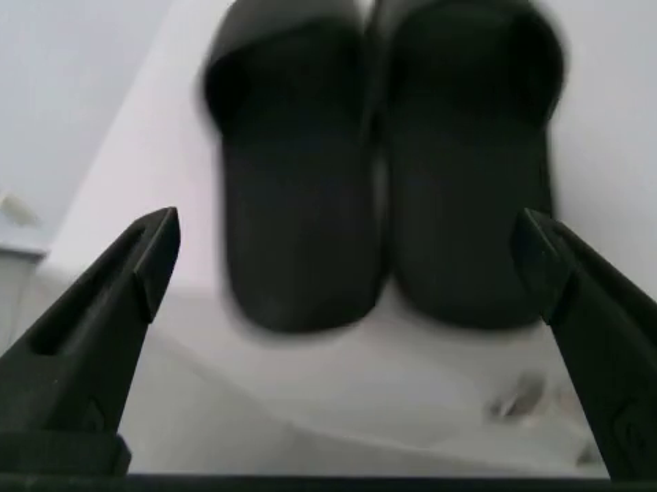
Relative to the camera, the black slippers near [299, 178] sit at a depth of 22 centimetres.
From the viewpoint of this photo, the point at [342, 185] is 21 centimetres away.
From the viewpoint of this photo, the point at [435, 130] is 22 centimetres away.
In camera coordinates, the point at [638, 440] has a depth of 8 centimetres.
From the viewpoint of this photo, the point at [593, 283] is 9 centimetres away.
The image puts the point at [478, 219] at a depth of 20 centimetres.
